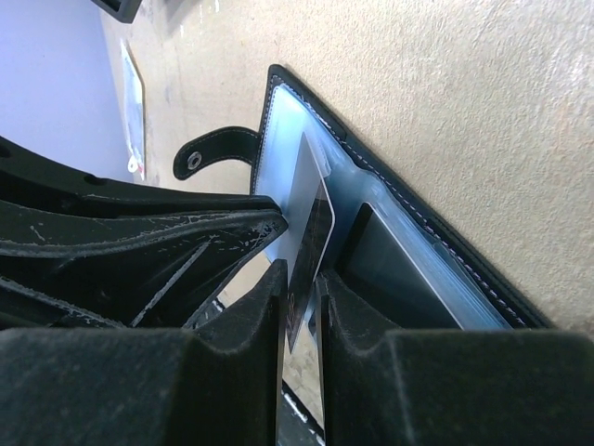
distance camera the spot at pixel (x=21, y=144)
Approximately 22.7 in
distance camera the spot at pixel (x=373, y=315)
Approximately 3.5 in
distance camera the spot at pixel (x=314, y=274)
Approximately 5.9 in
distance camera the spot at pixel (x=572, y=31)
Approximately 2.8 in
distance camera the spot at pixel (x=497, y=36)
Approximately 3.3 in
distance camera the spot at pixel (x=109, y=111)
Approximately 24.7 in
